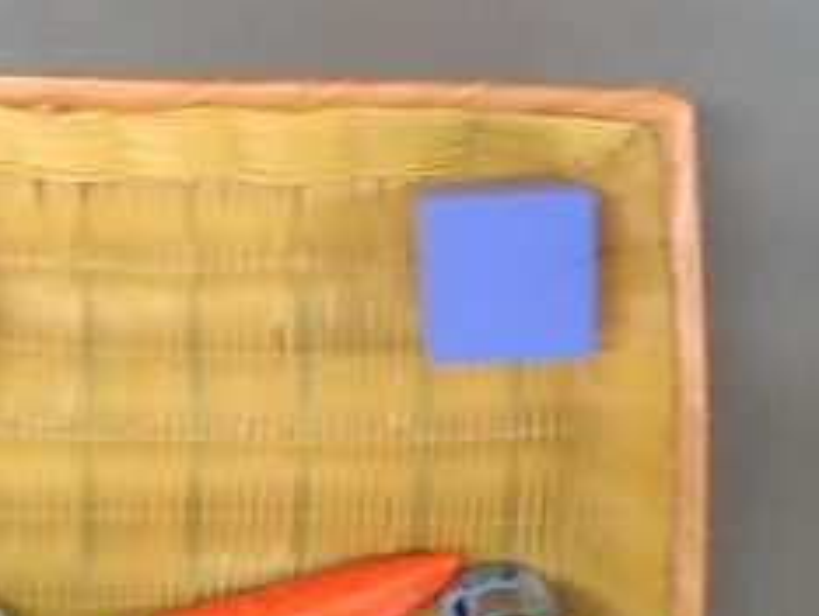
[request] Width of the blue cube please.
A) 5.4 inches
B) 2.5 inches
[reply] B)
[request] Say the depth of the blue cube.
A) 10.6 inches
B) 18.9 inches
[reply] B)
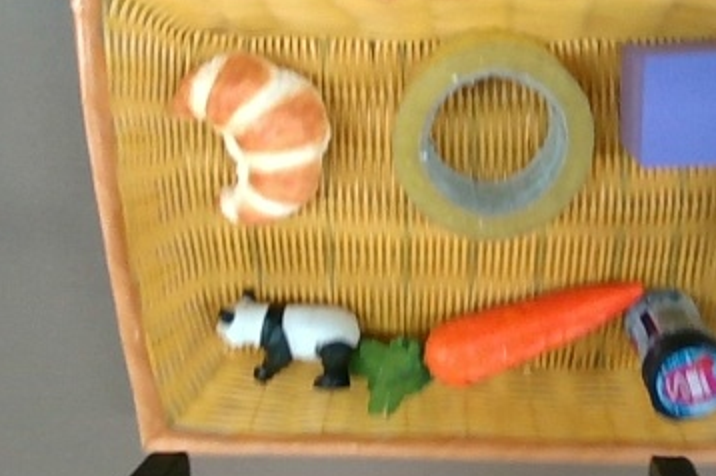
[request] Width of the tape please.
A) 2.5 inches
B) 4.3 inches
[reply] B)
[request] Say the depth of the blue cube.
A) 16.0 inches
B) 10.9 inches
C) 7.5 inches
D) 5.1 inches
[reply] A)
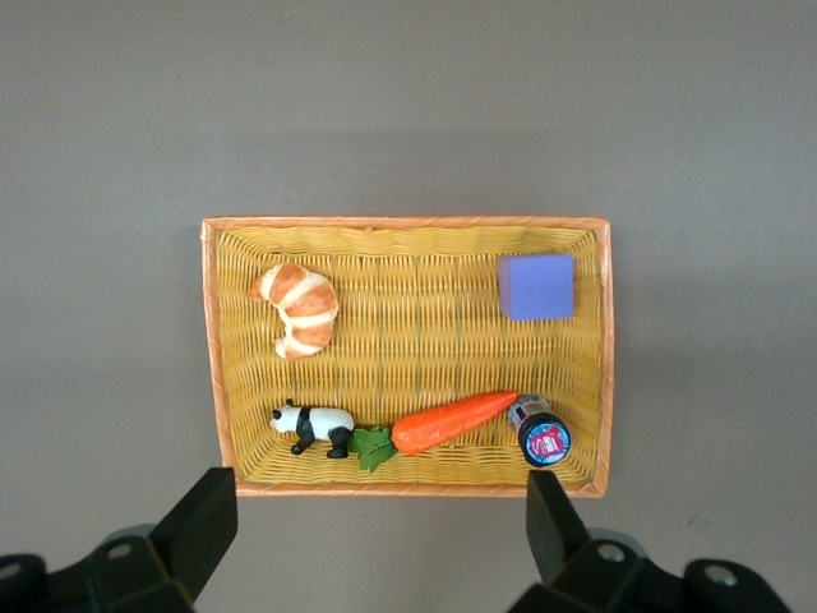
[request] Say the depth of the croissant.
A) 10.7 inches
B) 34.6 inches
C) 62.4 inches
D) 19.2 inches
[reply] D)
